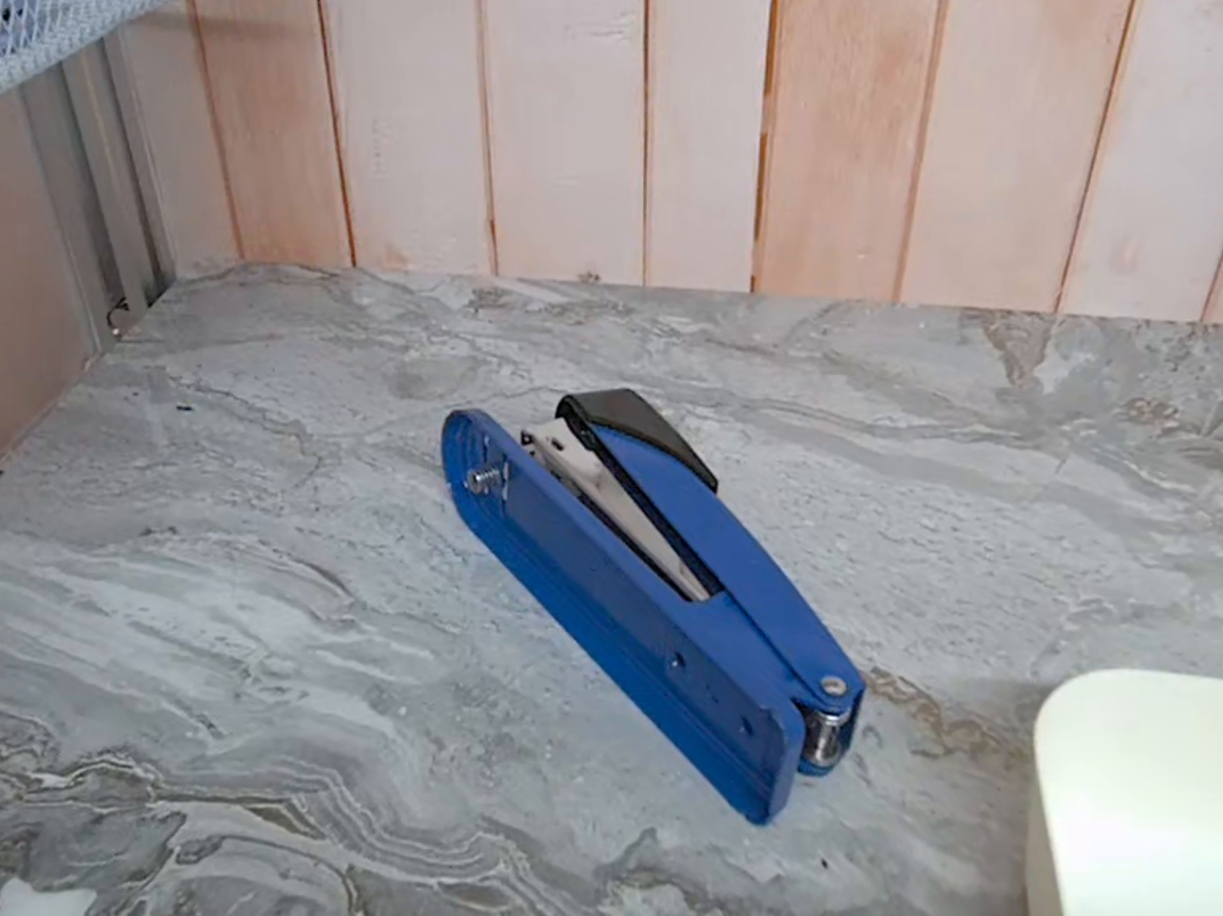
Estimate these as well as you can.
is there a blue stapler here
Yes
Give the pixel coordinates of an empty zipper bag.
No empty zipper bag in view
